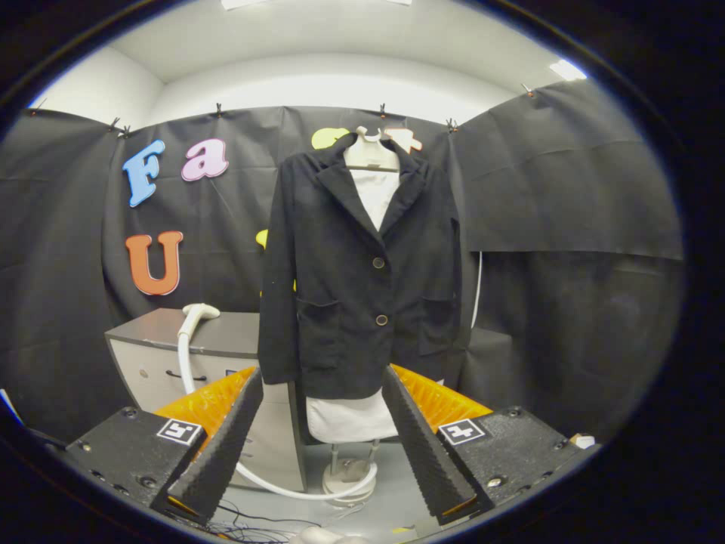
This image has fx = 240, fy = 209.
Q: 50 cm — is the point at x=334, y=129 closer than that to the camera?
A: No.
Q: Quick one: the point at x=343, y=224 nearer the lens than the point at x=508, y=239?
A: Yes.
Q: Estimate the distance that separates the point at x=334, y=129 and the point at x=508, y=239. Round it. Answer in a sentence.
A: The point at x=334, y=129 and the point at x=508, y=239 sit about 89 cm from each other.
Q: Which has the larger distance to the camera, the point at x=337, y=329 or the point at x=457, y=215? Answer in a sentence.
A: Measured from the camera, the farther of the point at x=337, y=329 and the point at x=457, y=215 is the point at x=457, y=215.
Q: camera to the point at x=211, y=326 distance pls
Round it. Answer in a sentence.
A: In this image, the depth of the point at x=211, y=326 is roughly 54 cm.
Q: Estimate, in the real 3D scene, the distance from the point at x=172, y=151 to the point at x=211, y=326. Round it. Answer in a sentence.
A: distance from the point at x=172, y=151 to the point at x=211, y=326 is roughly 89 cm
